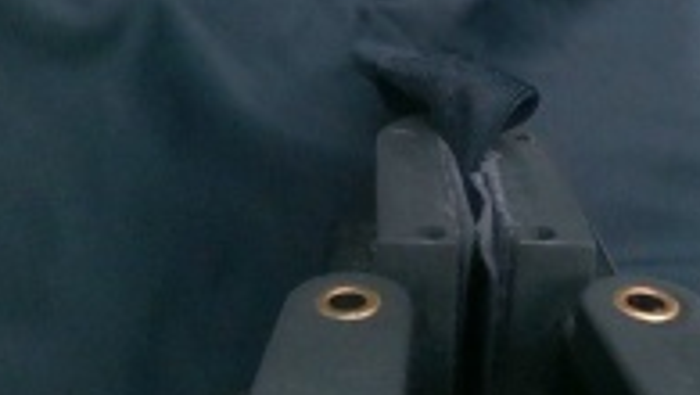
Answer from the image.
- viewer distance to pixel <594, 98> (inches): 7.4
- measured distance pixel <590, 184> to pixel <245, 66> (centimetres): 8.0
